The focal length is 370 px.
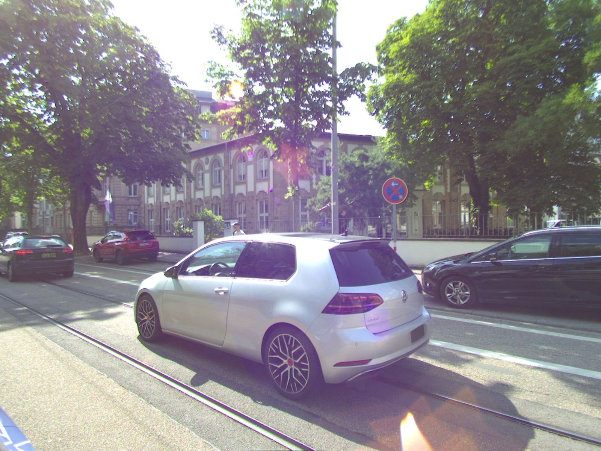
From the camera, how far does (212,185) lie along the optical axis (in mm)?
30872

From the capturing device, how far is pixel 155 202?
121ft

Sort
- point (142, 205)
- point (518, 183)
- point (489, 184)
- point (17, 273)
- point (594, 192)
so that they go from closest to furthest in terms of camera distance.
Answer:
point (17, 273) < point (594, 192) < point (518, 183) < point (489, 184) < point (142, 205)

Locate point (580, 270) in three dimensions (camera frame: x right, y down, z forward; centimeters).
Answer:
(442, 68, 608)

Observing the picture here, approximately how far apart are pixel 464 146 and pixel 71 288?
17932 millimetres

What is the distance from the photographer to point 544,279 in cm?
640

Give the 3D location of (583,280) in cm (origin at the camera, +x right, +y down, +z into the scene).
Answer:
(446, 85, 606)

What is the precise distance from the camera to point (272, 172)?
26.0 meters

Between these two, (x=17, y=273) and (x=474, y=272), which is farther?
(x=17, y=273)

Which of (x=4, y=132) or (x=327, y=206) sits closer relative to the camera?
(x=327, y=206)

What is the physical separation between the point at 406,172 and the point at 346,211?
14.1 feet

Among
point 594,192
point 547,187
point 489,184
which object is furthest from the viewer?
point 489,184

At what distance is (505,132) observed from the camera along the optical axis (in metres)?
16.5

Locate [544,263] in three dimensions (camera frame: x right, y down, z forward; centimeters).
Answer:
(403, 61, 634)

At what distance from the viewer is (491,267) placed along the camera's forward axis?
22.5ft

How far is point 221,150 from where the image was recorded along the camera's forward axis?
29.6m

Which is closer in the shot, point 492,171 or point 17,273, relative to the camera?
point 17,273

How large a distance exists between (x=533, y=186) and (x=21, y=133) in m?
27.7

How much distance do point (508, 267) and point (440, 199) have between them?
81.5ft

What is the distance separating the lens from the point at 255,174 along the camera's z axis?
2720cm

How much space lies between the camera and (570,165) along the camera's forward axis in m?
16.1

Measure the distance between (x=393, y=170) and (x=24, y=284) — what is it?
1607 cm

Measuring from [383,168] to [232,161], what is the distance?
1326cm
